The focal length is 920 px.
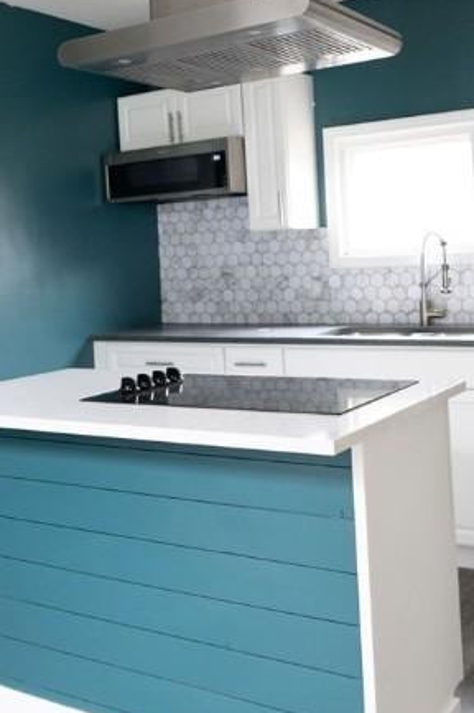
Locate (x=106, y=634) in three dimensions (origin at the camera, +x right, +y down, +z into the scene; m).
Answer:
(-0.36, 0.76, 2.61)

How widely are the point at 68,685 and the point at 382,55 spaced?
6.91 ft

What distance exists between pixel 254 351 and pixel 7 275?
1.23 m

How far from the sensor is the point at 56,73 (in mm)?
4551

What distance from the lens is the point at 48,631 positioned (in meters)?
2.73

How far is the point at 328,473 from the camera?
2201mm

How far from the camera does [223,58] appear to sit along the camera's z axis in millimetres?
2661

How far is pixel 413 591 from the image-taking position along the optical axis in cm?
244

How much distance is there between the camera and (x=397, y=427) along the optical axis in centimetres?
235

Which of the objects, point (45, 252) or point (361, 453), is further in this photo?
point (45, 252)

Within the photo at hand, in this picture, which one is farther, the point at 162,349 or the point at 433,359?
the point at 162,349

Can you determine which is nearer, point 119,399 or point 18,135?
point 119,399

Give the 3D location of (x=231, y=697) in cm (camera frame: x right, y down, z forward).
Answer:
(-2, 85, 241)

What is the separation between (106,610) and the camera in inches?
102

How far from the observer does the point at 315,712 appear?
7.50ft

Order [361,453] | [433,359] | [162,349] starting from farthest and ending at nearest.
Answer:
[162,349], [433,359], [361,453]

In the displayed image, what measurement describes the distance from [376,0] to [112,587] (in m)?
3.28

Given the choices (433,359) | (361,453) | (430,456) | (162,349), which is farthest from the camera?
(162,349)

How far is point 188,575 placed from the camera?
2.44 metres

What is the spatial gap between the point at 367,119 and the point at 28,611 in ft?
9.86

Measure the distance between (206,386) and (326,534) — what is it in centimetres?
77

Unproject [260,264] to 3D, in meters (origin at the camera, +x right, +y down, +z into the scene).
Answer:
(0.13, -0.51, 5.07)

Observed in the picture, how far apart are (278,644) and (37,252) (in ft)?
8.87
